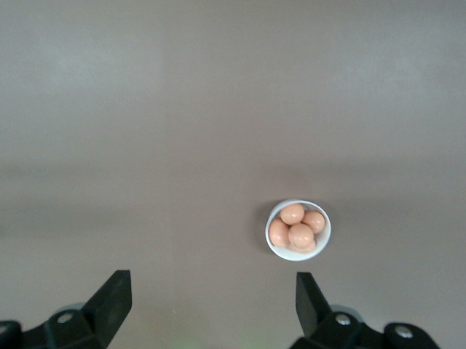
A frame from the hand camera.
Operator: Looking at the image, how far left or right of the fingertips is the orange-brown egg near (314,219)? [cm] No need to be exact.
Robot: 16 cm to the right.
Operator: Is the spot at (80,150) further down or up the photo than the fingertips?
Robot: Up.
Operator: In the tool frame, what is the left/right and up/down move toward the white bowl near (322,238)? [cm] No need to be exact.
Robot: 18 cm to the right and 10 cm down.
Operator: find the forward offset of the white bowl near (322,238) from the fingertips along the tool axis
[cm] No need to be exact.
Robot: 35 cm.
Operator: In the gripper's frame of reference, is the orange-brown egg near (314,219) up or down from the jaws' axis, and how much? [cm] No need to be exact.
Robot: 6 cm down.
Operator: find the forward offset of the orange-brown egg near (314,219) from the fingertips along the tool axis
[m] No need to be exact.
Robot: 0.34 m.
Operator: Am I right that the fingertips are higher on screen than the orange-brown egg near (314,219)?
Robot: No.
